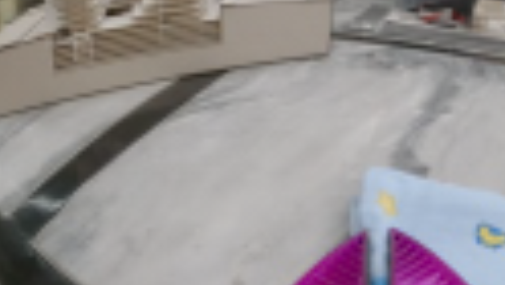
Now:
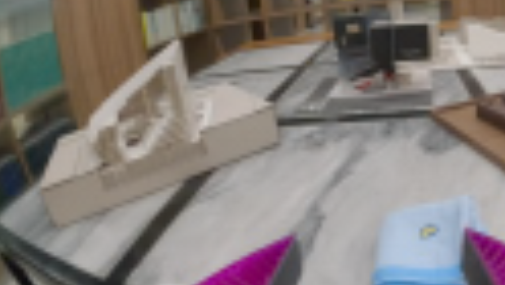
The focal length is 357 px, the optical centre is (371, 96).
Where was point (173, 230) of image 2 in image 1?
[139, 149]
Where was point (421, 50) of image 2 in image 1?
out of view
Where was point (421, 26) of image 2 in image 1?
out of view
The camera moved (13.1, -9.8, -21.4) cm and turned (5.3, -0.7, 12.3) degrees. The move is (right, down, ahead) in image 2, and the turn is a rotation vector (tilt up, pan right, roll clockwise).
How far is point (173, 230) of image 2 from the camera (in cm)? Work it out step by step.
Same point in image 1: (139, 149)
Lens distortion: too large to triangulate
Depth ≈ 46.6 cm
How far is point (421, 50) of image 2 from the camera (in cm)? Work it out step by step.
Same point in image 1: out of view, so can't triangulate
Depth ≈ 92.1 cm
